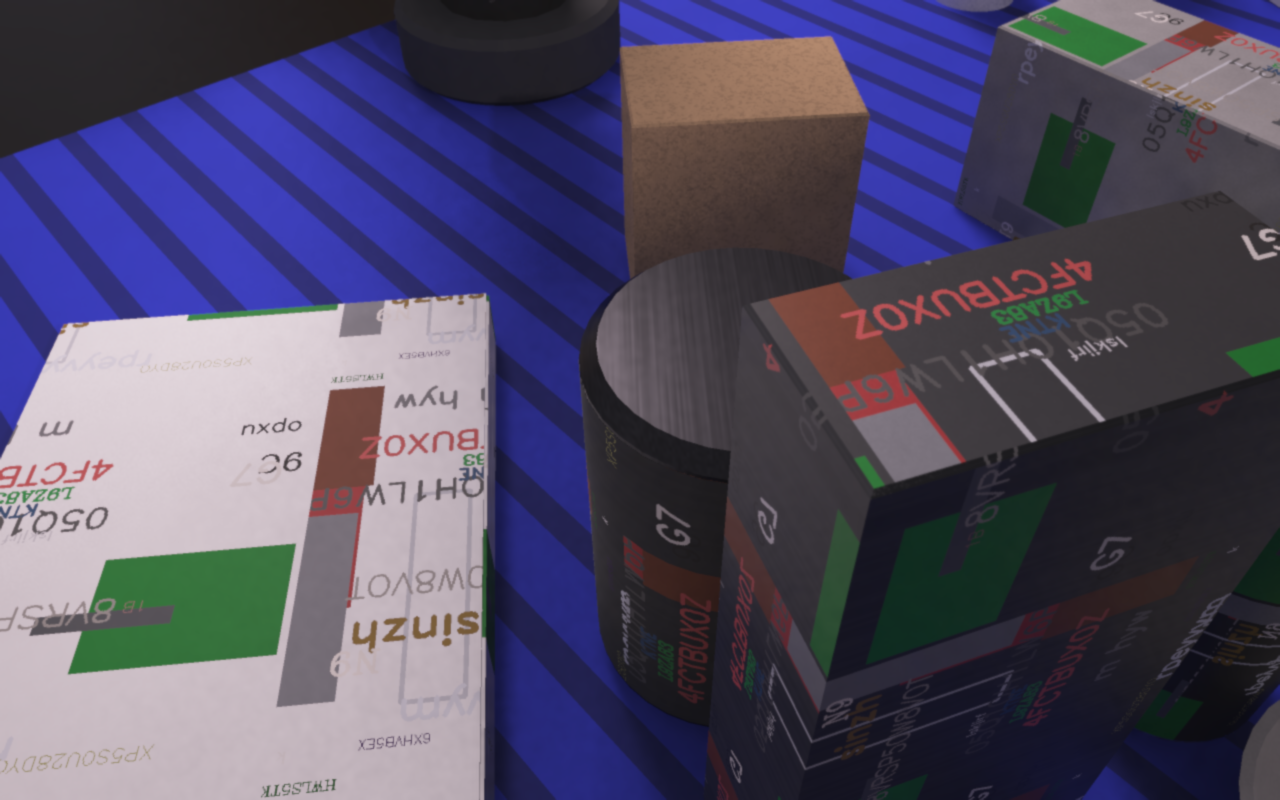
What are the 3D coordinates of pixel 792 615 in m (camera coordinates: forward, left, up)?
(0.152, -0.023, -0.033)

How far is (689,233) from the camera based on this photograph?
35.8 cm

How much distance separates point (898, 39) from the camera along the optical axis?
554 millimetres

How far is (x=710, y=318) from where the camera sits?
221 millimetres

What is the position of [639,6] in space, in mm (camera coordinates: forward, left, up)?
(588, 0, 233)

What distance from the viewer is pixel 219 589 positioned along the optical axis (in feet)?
0.908

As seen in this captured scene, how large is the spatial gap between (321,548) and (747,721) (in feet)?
0.483

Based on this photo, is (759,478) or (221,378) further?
(221,378)

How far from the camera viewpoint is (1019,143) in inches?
15.64

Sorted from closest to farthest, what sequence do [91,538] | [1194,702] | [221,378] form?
[1194,702] < [91,538] < [221,378]

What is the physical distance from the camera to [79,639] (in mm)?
266

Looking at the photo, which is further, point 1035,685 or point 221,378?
point 221,378

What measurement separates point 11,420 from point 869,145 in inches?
14.90

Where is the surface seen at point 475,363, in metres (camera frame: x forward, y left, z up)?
(0.340, 0.056, 0.012)

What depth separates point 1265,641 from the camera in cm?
22.5

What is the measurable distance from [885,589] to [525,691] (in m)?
0.170

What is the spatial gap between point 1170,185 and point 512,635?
276mm

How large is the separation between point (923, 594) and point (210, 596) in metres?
0.212

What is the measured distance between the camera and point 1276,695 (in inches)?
10.80

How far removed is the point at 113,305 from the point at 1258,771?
0.414 meters

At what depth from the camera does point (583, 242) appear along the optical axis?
42.5 centimetres

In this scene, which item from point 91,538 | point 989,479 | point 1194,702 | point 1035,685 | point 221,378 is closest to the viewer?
point 989,479
